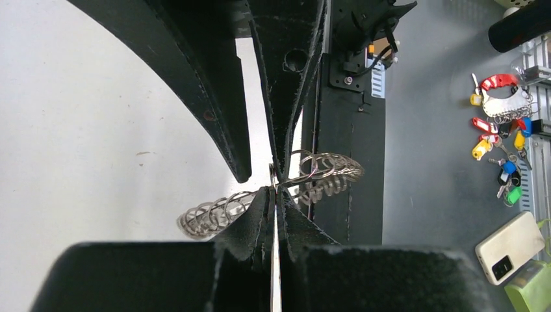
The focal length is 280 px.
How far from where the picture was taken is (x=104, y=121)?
386mm

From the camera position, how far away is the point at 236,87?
5.64 inches

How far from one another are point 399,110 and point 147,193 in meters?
0.45

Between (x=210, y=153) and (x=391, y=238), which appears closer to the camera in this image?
(x=210, y=153)

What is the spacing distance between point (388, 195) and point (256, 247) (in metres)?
0.47

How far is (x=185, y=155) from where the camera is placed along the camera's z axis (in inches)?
16.12

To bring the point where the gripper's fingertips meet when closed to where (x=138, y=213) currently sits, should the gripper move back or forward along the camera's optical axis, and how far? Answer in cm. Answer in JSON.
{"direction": "forward", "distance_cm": 23.3}

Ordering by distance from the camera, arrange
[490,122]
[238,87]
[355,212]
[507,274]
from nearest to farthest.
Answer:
[238,87] < [355,212] < [507,274] < [490,122]

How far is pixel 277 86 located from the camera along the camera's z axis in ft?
0.34

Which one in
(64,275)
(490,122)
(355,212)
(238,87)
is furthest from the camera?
(490,122)

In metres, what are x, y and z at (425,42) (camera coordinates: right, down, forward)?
(0.299, -0.236, 0.571)

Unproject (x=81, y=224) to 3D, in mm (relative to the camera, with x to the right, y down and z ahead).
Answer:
(-257, 86, 362)

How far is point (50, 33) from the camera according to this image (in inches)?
15.02

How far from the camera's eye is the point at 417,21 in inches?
22.52

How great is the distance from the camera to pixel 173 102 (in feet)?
1.36

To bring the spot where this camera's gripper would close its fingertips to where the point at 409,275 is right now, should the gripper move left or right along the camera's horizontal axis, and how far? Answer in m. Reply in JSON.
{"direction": "right", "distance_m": 0.016}

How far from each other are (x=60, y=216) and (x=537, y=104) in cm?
93.5

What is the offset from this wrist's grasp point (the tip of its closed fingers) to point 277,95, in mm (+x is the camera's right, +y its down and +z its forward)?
(1, -42, -41)

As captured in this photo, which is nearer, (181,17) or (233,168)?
(181,17)

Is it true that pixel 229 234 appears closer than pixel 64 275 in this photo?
No

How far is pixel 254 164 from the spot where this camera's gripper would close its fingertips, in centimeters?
28.9

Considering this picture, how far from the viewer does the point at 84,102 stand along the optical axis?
1.253ft

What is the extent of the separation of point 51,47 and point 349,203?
1.615ft

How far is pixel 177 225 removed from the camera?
1.293 feet

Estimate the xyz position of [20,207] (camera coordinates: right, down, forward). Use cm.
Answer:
(-32.2, 6.1, 34.6)

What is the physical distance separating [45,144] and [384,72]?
1.802 feet

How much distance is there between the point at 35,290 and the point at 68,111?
22.7 centimetres
